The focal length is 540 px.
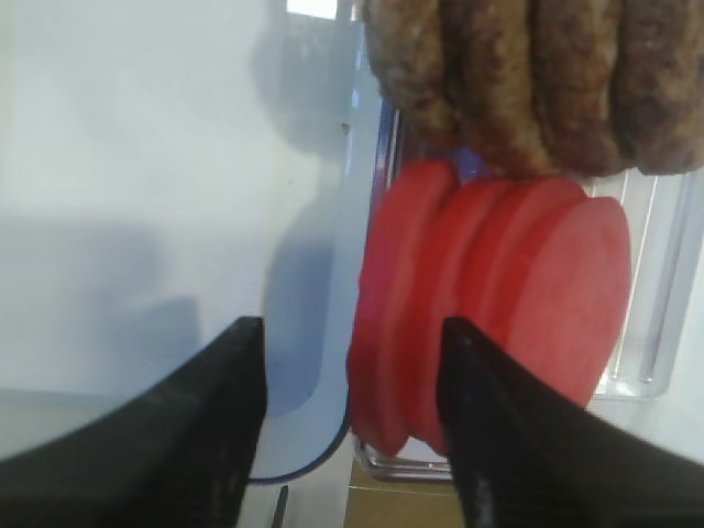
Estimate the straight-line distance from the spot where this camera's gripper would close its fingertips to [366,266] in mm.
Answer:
21

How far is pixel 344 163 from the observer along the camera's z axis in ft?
0.604

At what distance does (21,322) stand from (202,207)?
0.240 feet

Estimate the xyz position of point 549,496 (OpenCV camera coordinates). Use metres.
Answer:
(0.022, 0.028, 0.060)

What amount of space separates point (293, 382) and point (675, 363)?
5.90 inches

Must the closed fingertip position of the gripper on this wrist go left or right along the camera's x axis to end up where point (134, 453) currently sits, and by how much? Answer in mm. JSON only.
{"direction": "left", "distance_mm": 26}

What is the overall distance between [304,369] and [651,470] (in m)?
0.147

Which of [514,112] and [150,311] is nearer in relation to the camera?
[514,112]

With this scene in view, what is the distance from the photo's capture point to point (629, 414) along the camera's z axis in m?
0.216

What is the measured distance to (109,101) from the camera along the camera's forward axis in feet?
0.572

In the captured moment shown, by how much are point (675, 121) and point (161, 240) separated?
15.6cm

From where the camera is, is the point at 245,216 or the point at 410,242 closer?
the point at 410,242

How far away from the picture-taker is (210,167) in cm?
18.1

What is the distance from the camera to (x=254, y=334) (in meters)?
0.107

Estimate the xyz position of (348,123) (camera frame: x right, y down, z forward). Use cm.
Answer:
(-0.2, -4.2, 18.2)

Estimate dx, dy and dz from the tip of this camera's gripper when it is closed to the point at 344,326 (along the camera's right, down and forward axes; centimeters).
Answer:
(-0.3, 0.3, 7.1)

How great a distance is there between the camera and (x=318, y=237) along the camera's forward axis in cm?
18.8

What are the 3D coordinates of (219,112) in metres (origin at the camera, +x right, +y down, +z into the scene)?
(-0.045, -0.044, 0.178)

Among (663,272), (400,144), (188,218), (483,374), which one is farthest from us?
(663,272)

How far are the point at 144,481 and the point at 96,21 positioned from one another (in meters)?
0.160

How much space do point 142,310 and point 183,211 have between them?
0.038 m

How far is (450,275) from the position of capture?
138 mm

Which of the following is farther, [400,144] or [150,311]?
[150,311]

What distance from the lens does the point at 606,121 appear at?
13.2 cm

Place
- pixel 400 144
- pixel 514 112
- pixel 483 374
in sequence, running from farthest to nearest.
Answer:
pixel 400 144 → pixel 514 112 → pixel 483 374

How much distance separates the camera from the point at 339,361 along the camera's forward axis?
0.195 metres

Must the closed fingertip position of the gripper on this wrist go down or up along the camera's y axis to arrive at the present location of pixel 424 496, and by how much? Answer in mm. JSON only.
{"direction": "down", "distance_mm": 73}
